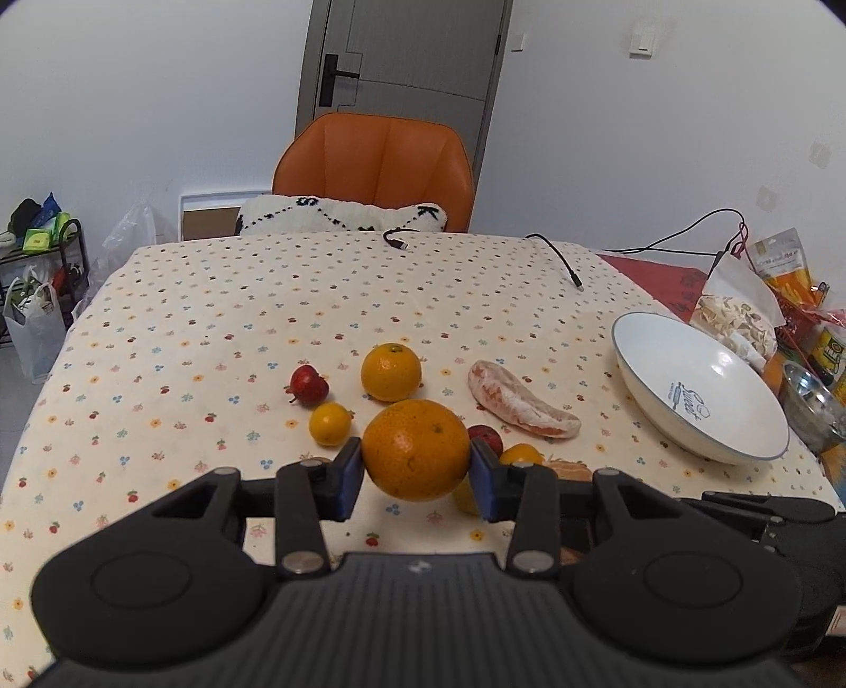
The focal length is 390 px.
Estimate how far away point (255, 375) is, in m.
0.26
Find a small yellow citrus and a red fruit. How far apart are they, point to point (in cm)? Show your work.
Small yellow citrus: pixel (330, 421), depth ≈ 21.1 cm
Red fruit: pixel (310, 388), depth ≈ 23.3 cm
Difference in the image plane ≈ 2.4 cm
Depth difference = 23.3 - 21.1 = 2.2 cm
Total distance = √(difference in the image plane² + depth difference²) = √(2.4² + 2.2²) = 3.3 cm
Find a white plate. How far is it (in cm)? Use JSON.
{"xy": [706, 400], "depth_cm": 30.8}
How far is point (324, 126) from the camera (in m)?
0.84
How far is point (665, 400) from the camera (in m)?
0.30
